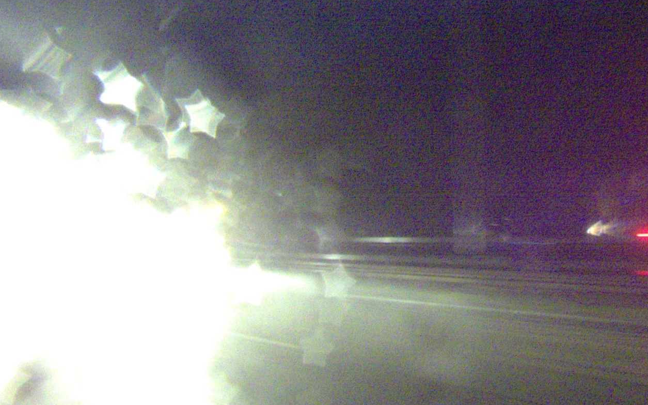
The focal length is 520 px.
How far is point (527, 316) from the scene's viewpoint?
908 centimetres

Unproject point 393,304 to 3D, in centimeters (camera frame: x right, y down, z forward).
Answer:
(152, 216, 1107)

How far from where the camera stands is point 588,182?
41215 mm

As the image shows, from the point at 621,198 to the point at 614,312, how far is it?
3560 centimetres

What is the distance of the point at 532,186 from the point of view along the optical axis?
153 feet

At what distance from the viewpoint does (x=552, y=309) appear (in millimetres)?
8895

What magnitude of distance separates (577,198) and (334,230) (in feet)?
68.3

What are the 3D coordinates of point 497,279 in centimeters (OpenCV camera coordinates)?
(355, 153, 1029)

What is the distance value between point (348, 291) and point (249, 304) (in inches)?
95.5

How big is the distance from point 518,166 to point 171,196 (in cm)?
3925

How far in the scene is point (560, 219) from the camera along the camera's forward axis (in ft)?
129

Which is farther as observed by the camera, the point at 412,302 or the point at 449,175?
the point at 449,175

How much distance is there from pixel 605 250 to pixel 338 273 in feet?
20.6

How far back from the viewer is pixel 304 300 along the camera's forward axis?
12.0m

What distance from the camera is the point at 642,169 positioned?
44.0 meters

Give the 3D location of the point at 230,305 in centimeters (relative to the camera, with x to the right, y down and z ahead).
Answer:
(-202, 217, 1120)

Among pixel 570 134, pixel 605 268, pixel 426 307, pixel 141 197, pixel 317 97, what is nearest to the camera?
pixel 317 97

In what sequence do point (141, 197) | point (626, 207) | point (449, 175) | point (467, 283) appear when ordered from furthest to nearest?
point (141, 197) > point (449, 175) > point (626, 207) > point (467, 283)

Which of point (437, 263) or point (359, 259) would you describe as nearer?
point (437, 263)

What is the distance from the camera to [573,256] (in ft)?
30.4

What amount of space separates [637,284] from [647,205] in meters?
35.9

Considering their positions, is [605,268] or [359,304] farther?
[359,304]

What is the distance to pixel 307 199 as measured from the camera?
50.2 meters
